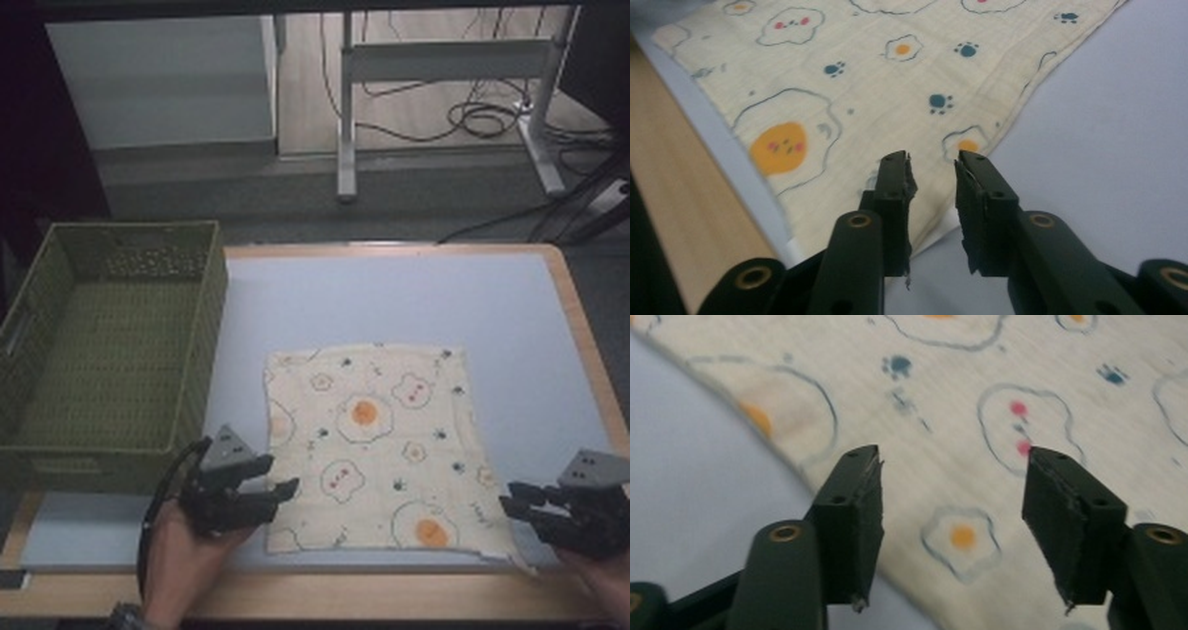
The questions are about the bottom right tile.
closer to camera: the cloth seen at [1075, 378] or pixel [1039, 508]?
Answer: Pixel [1039, 508] sits closer.
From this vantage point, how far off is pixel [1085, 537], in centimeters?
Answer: Depth: 7 cm.
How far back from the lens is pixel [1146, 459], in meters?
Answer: It's roughly 0.17 m from the lens.
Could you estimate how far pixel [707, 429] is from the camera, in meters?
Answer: Close to 0.15 m.
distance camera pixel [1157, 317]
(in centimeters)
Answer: That's 23 cm.
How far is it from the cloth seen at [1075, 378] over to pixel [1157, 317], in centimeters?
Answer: That's roughly 10 cm.
